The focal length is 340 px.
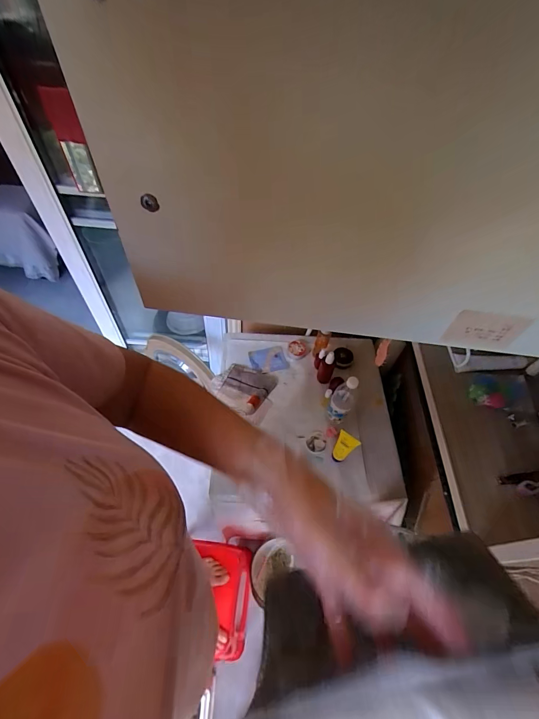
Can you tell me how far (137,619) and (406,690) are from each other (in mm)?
199

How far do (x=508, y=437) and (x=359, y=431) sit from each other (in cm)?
56.9

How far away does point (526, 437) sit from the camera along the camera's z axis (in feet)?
1.987

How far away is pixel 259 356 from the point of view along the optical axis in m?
1.219

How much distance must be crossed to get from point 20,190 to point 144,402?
97.96 inches

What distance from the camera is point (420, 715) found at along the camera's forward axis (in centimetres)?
22.8

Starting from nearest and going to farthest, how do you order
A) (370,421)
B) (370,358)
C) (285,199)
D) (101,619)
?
(101,619) < (285,199) < (370,421) < (370,358)

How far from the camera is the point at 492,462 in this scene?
0.642 metres

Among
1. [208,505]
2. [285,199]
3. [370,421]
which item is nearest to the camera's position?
[285,199]

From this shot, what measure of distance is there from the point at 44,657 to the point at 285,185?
294 millimetres

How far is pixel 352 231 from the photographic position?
1.019 ft

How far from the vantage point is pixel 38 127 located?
88.6 centimetres

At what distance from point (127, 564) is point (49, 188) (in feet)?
3.880

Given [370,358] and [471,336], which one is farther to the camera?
[370,358]

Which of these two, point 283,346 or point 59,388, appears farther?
point 283,346

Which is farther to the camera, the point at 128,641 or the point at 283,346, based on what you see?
the point at 283,346

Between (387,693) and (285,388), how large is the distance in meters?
0.971

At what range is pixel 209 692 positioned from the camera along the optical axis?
1.169 m

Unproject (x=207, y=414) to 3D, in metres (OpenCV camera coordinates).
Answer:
(-0.061, 0.054, 0.329)

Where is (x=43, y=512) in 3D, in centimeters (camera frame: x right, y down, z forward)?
(-11.5, 7.8, 17.1)

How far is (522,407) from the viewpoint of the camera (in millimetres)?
592

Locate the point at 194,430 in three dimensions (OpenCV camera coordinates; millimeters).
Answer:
(-73, 69, 327)

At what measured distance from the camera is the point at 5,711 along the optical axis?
0.137 m
